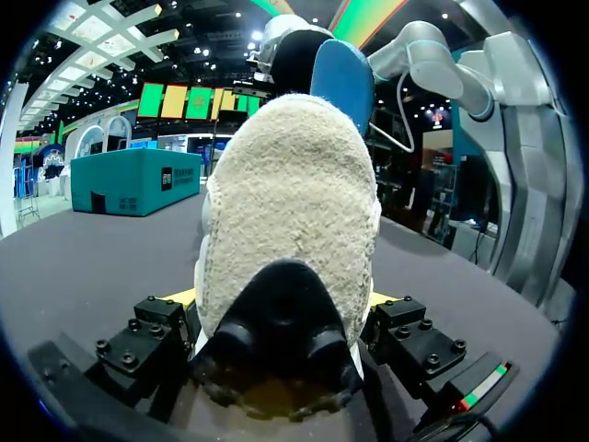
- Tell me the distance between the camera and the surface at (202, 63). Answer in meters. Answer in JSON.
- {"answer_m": 4.12}
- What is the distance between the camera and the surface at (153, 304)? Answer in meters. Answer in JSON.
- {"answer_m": 0.06}
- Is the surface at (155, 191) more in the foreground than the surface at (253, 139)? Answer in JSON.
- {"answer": false}
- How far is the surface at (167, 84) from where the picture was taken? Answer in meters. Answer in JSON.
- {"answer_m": 4.06}
